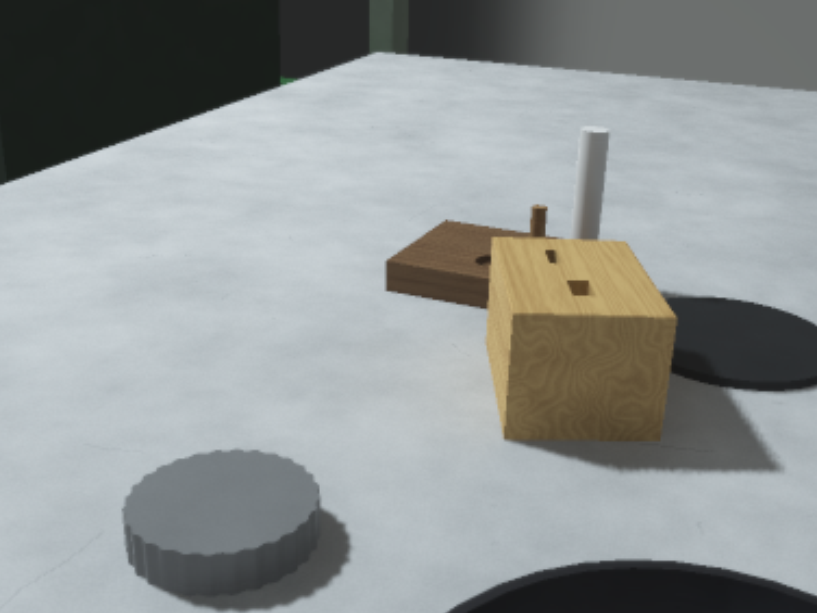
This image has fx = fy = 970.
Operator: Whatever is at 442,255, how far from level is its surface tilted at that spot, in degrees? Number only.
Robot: 0
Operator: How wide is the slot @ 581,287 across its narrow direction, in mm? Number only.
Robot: 8
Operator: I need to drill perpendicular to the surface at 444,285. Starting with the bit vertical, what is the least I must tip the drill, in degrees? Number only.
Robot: 90
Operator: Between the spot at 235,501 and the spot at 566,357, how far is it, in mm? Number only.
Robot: 114
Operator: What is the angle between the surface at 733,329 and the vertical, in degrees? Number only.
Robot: 90
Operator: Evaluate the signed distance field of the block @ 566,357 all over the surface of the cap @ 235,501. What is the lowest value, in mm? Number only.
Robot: 73
